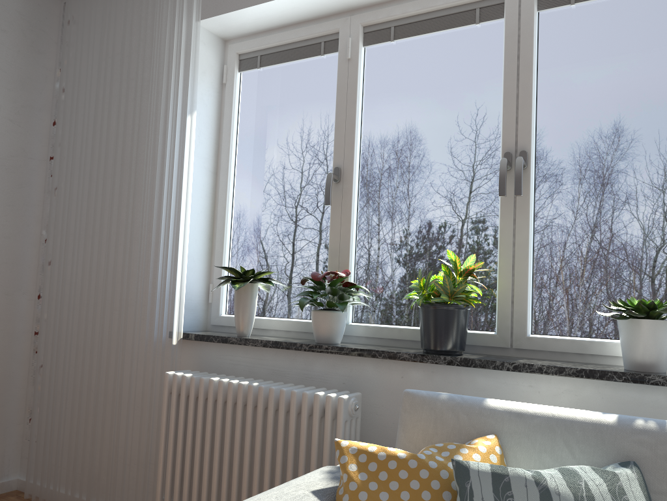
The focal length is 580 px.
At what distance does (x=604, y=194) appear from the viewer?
2.08m

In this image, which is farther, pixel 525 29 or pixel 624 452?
pixel 525 29

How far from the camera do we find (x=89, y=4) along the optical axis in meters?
3.15

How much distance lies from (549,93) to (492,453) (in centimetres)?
140

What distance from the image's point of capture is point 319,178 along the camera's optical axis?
270 cm

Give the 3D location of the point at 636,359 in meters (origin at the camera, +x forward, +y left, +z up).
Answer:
(1.79, -0.94, -0.31)

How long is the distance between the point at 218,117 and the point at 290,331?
118 cm

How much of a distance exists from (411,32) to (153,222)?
1.46 m

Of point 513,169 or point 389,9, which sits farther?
point 389,9

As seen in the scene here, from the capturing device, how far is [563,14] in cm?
221

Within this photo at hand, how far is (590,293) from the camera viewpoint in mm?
2074

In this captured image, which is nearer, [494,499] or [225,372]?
[494,499]

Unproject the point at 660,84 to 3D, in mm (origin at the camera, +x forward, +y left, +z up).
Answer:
(2022, -1146, 616)

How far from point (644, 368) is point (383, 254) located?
1.10 metres

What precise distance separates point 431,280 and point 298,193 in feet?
2.92

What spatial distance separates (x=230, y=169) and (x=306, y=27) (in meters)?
0.79

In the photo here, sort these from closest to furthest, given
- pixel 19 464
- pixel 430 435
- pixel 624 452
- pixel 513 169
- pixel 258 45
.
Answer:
pixel 624 452 < pixel 430 435 < pixel 513 169 < pixel 258 45 < pixel 19 464

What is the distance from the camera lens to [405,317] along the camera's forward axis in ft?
7.94

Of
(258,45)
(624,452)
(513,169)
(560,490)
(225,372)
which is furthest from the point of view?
(258,45)

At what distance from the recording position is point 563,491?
128cm

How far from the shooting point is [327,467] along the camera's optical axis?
1.71 meters

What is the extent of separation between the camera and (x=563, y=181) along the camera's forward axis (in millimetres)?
2154

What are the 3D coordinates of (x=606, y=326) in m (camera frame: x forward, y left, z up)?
(2.04, -0.96, -0.23)
